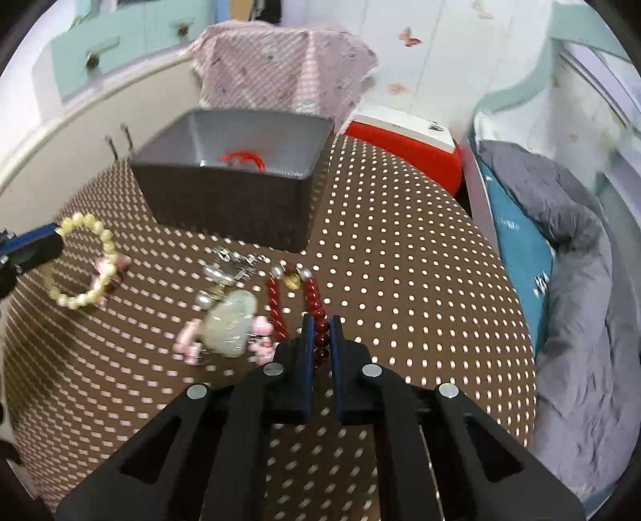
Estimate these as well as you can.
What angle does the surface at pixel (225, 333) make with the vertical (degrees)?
about 78°
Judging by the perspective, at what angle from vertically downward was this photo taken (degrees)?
about 36°
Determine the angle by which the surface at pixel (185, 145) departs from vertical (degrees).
about 1°
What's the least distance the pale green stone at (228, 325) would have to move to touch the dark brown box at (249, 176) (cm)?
about 4.2 centimetres
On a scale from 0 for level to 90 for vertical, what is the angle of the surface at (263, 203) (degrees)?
about 85°
